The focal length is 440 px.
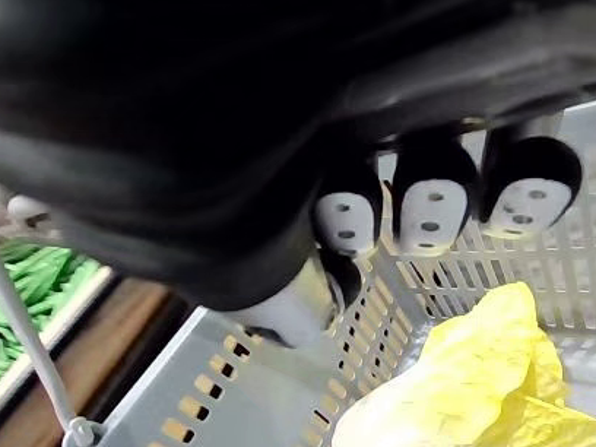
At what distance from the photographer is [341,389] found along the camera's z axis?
0.992 ft

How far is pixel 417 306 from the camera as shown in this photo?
37.7 cm

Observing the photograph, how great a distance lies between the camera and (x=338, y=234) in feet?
0.29

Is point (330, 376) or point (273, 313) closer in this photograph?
point (273, 313)

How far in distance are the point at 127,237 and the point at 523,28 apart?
6.1 centimetres

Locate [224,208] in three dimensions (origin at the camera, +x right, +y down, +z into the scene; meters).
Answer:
(-0.010, -0.002, 0.065)

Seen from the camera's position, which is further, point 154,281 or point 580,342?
point 580,342

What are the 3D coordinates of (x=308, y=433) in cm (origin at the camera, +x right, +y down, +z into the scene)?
(0.7, 14.3, 28.9)

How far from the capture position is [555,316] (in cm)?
29.6

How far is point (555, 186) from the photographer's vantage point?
0.08m

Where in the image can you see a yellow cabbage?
(472, 396)

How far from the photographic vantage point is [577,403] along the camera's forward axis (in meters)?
0.29

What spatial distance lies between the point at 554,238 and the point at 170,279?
0.25 metres

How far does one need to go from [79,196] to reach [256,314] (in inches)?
1.49

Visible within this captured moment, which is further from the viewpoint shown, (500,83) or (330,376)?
(330,376)

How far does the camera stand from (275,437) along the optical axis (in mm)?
271

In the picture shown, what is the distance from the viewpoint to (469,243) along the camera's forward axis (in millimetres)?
302

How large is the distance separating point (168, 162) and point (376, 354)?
0.32m
